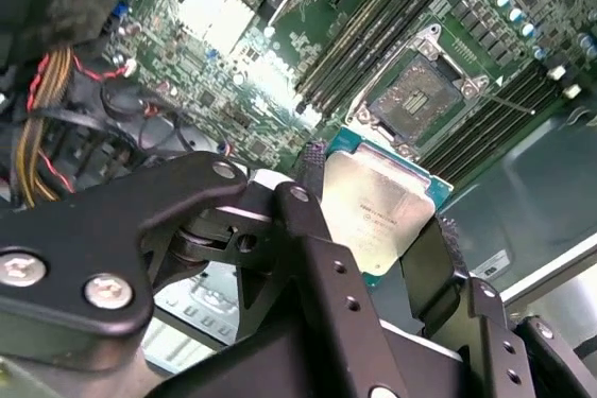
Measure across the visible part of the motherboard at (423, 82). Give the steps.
Physical size ~ 36.2 cm
Edges: (141, 82), (592, 82)
Size in the image = 592 - 141 = 451 px
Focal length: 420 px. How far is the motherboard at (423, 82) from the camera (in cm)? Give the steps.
Depth = focal length * physical size / size in the image = 420 * 36.2 / 451 = 33.7 cm
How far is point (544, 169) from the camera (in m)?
0.317
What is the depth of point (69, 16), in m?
0.251
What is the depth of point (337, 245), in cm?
9.4
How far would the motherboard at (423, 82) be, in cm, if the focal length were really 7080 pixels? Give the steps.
Depth = focal length * physical size / size in the image = 7080 * 36.2 / 451 = 568.3 cm
